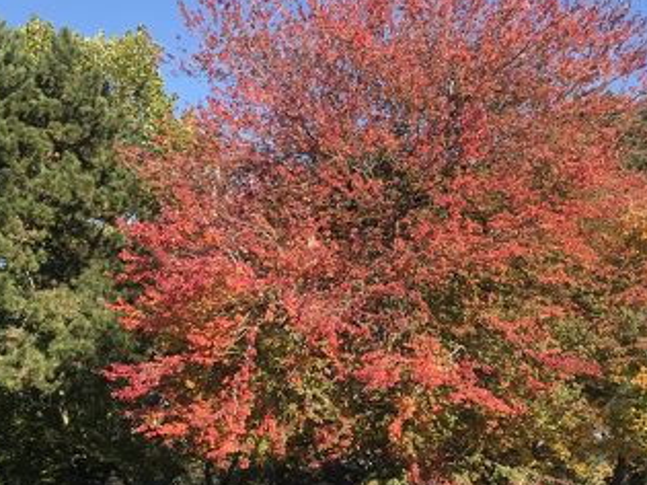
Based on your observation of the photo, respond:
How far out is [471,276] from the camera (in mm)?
21549

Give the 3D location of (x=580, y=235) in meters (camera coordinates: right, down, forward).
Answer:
(5.31, -0.15, 22.72)

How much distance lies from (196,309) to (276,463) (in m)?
12.7

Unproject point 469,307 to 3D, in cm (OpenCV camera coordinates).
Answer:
(292, 130, 2204)

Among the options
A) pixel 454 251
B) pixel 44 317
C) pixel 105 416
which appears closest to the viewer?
pixel 454 251

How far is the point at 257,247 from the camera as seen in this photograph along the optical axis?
2106cm

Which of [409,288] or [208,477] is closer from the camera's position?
[409,288]

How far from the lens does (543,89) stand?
22.1 metres

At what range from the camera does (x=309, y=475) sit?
1494 inches

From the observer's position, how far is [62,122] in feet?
91.6

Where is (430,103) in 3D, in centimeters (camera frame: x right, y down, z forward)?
(211, -273, 2177)

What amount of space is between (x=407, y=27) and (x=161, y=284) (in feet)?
23.6

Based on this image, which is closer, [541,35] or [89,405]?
[541,35]

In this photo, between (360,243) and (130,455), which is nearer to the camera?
(360,243)

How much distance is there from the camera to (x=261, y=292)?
68.3ft

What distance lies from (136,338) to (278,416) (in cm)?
621

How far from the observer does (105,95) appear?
2968 centimetres

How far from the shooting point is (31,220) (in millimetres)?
26888

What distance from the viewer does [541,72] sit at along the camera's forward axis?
22546mm

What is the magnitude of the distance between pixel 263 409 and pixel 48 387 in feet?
22.5

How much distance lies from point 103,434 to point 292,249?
15550mm

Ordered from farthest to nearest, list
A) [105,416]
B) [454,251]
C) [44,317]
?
1. [105,416]
2. [44,317]
3. [454,251]

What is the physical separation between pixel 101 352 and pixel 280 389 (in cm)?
635
